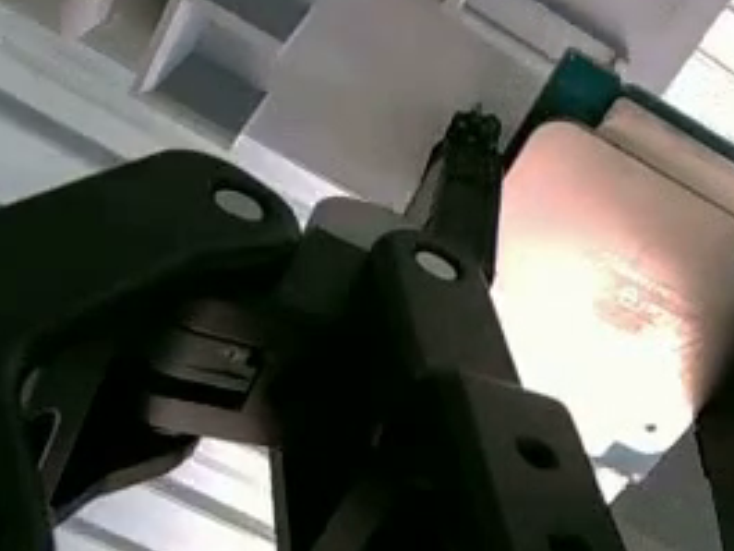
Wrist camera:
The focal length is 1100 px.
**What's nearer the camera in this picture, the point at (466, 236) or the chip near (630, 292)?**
point at (466, 236)

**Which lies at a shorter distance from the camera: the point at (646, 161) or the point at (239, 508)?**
point at (646, 161)

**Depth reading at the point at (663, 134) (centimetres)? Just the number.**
13.4

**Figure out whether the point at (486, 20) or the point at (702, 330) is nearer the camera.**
point at (702, 330)

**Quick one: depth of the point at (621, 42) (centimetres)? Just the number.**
34.0

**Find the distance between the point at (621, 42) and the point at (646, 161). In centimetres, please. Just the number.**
21.8

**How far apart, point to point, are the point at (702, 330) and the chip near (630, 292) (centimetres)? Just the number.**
1.2

